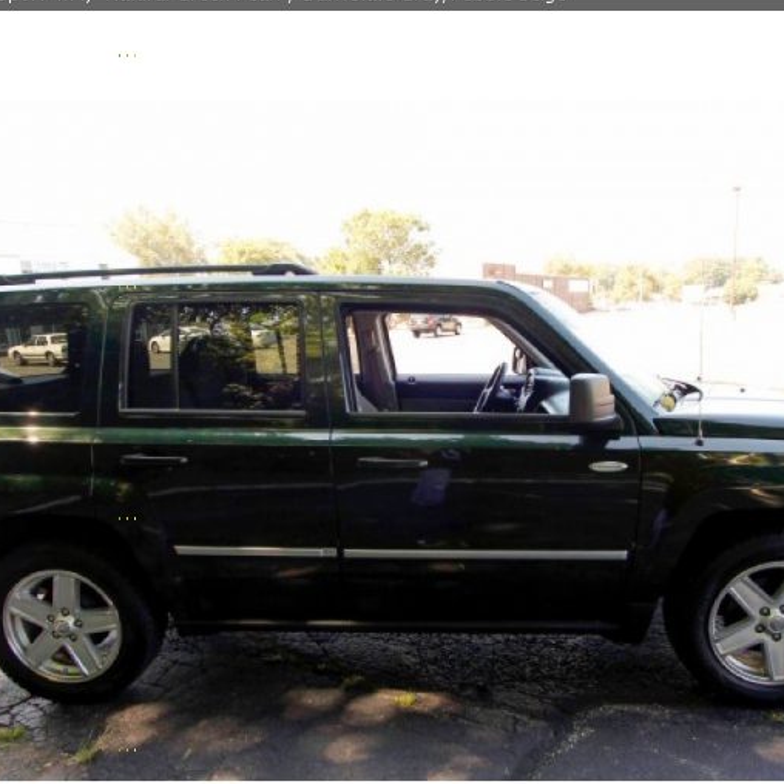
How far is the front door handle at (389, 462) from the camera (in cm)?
277.5
